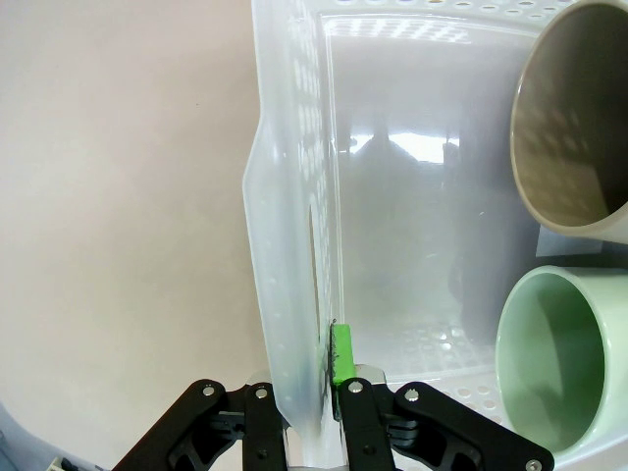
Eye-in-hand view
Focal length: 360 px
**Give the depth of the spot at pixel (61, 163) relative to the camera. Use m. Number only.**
0.176

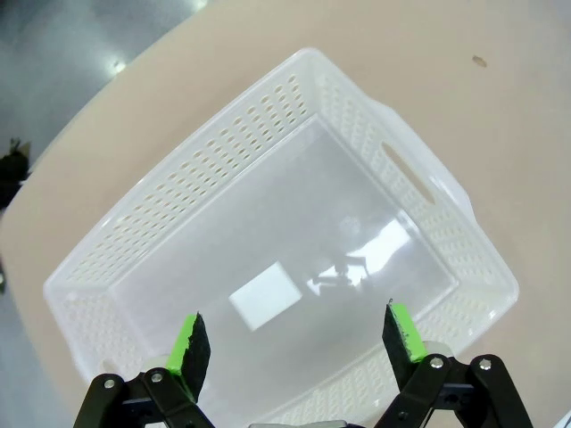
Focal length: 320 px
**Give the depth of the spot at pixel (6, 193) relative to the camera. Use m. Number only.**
1.144

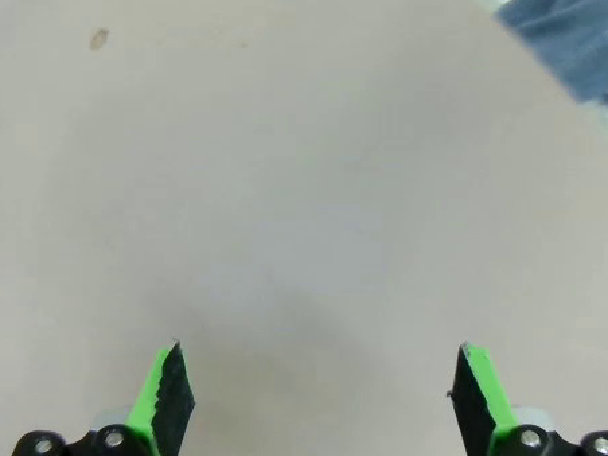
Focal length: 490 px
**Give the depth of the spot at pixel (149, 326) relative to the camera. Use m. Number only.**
0.273

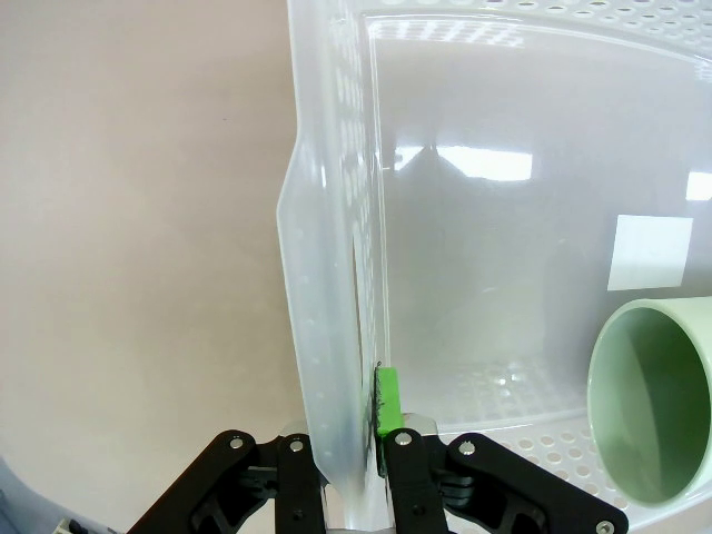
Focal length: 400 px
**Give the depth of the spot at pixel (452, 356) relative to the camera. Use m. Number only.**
0.204

